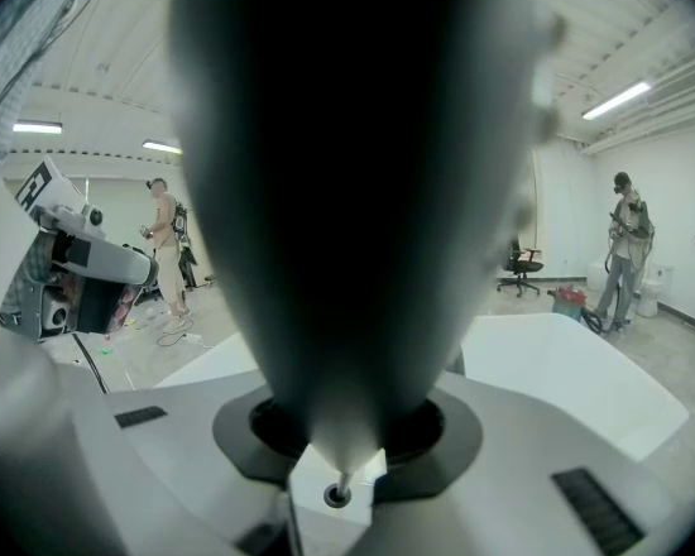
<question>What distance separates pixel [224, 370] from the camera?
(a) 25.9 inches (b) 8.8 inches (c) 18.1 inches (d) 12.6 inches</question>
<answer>a</answer>
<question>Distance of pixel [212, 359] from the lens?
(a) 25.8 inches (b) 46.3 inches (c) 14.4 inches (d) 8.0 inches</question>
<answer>a</answer>
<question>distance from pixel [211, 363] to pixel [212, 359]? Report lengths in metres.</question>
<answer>0.018 metres</answer>
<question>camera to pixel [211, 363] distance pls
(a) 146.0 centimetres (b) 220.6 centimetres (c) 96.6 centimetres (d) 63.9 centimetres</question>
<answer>d</answer>
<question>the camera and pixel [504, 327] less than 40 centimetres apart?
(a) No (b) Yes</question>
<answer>a</answer>
